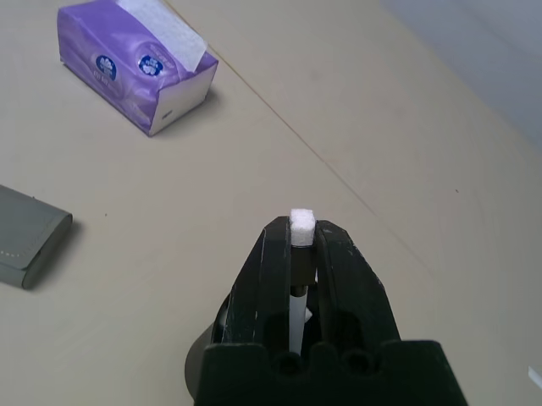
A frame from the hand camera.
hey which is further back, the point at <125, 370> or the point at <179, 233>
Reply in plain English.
The point at <179, 233> is the more distant one.
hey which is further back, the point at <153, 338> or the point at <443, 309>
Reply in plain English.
The point at <443, 309> is the more distant one.
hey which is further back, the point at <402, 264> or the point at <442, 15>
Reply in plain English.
The point at <442, 15> is the more distant one.
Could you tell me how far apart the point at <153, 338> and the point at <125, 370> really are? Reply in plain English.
Straight line: 1.1 inches.
